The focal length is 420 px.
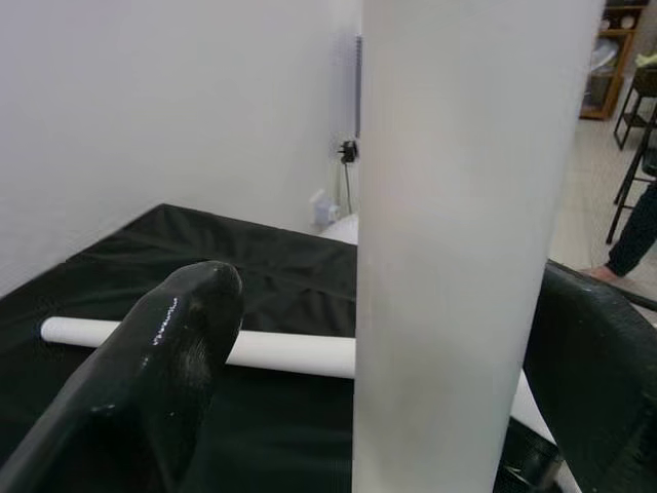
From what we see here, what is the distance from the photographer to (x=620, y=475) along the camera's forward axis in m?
0.06

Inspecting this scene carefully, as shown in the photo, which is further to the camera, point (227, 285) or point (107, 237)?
point (107, 237)

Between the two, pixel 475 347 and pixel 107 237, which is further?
pixel 107 237

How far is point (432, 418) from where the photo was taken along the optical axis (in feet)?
0.25

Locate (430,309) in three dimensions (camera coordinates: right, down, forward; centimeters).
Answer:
(1.6, 1.0, 6.7)

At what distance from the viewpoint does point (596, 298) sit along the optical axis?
7.1 centimetres

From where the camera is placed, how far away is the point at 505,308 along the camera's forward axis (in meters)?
0.07

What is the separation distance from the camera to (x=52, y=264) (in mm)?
517

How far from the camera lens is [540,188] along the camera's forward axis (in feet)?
0.20

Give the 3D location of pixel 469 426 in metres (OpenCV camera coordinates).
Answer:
(0.026, 0.034, 0.078)

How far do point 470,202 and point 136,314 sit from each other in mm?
57

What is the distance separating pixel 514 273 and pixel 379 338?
0.03 m

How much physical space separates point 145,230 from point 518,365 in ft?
2.15

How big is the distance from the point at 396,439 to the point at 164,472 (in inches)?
1.68

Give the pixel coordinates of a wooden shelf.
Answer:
[620,62]

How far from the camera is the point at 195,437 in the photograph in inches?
2.78

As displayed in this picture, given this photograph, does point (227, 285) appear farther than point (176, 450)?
Yes

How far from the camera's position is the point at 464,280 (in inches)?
2.51
